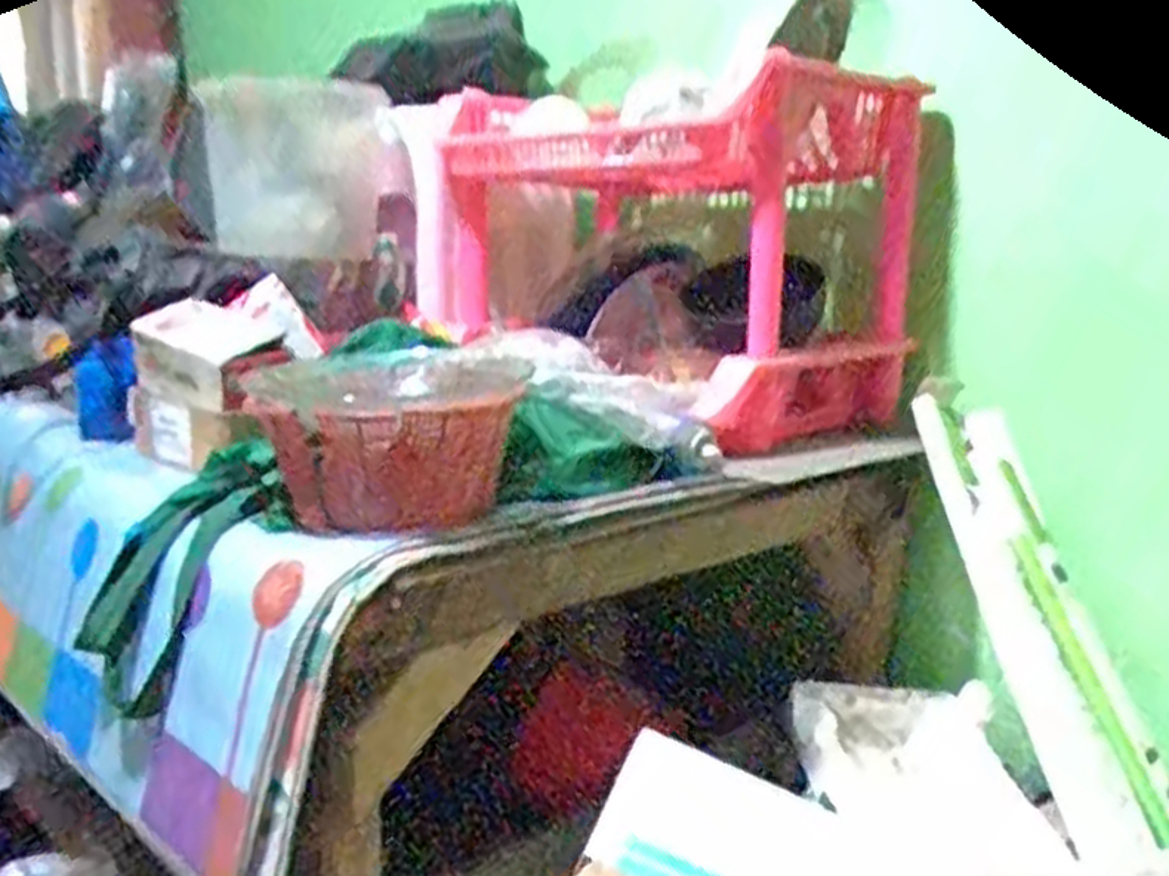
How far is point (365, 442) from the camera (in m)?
0.74
